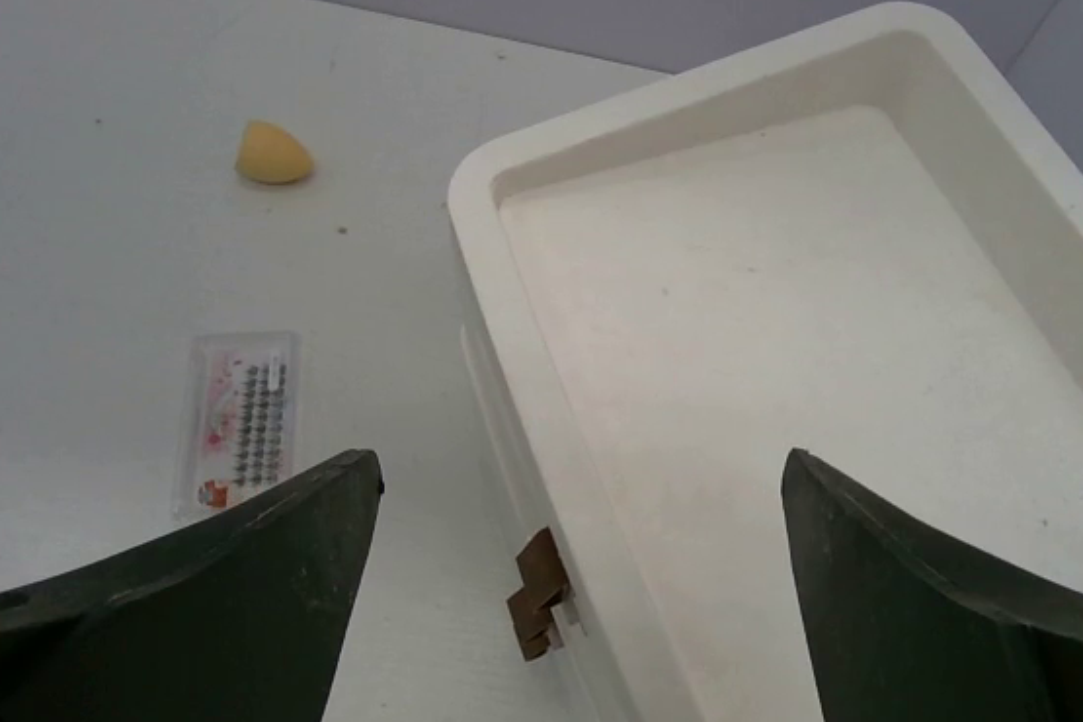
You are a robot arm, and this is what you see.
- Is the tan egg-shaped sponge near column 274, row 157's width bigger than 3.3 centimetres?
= Yes
